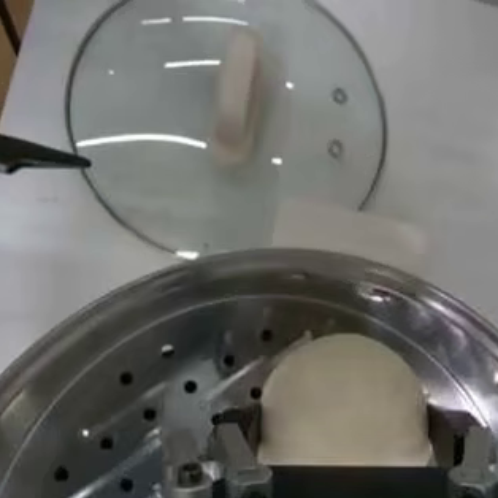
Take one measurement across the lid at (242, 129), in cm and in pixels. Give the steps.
Actual size ~ 27.6 cm
Opposite edges: (70, 129), (384, 129)
Size in pixels = 384 - 70 = 314 px
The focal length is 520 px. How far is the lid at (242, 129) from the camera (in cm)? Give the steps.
Distance = focal length * actual size / size in pixels = 520 * 27.6 / 314 = 45.7 cm
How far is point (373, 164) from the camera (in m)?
0.475
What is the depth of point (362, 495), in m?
0.150
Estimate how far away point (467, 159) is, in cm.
50.5
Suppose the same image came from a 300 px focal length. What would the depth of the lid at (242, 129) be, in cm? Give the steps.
Distance = focal length * actual size / size in pixels = 300 * 27.6 / 314 = 26.4 cm
